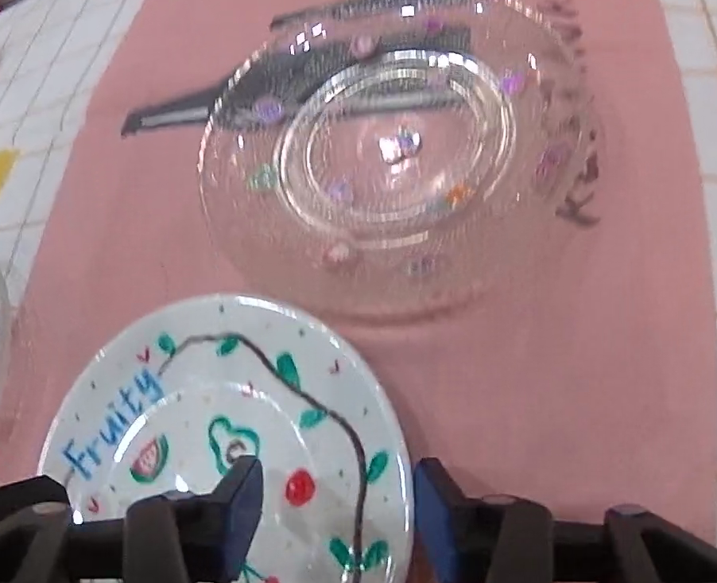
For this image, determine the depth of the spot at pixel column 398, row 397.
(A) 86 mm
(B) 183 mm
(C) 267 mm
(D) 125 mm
B
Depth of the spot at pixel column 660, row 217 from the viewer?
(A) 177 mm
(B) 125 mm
A
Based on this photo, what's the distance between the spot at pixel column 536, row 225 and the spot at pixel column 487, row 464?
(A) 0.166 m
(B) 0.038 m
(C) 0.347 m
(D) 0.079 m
D
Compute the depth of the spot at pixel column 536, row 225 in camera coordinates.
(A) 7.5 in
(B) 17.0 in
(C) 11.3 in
A
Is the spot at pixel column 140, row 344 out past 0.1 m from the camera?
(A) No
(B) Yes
B
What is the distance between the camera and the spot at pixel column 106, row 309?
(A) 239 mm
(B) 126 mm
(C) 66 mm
A
